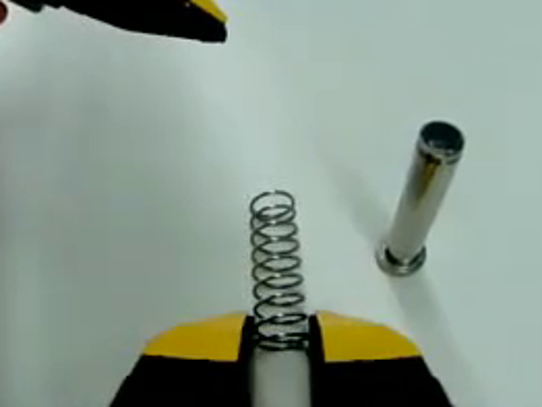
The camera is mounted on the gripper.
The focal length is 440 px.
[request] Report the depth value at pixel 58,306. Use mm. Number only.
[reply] 136
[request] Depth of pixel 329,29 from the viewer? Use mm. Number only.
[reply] 220
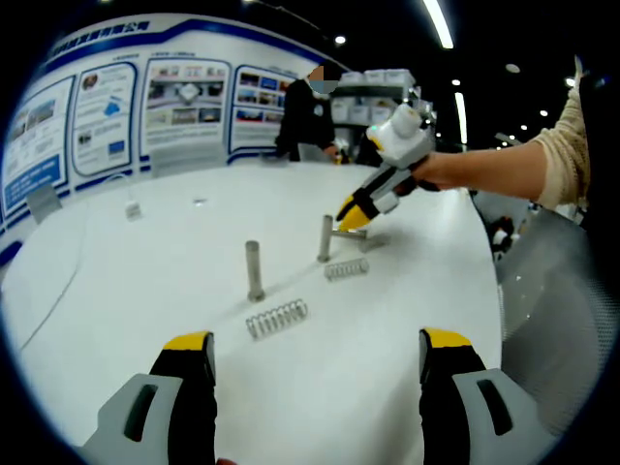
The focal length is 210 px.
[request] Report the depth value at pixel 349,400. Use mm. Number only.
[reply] 104
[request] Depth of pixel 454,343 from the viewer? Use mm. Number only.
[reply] 76
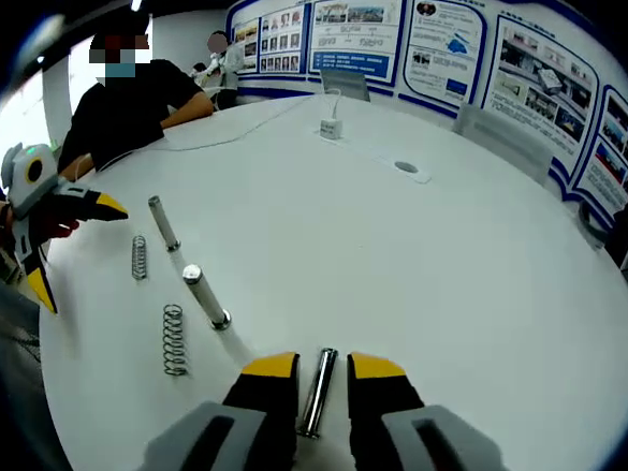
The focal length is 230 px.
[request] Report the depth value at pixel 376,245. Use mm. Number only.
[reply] 210
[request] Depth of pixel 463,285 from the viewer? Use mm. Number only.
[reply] 175
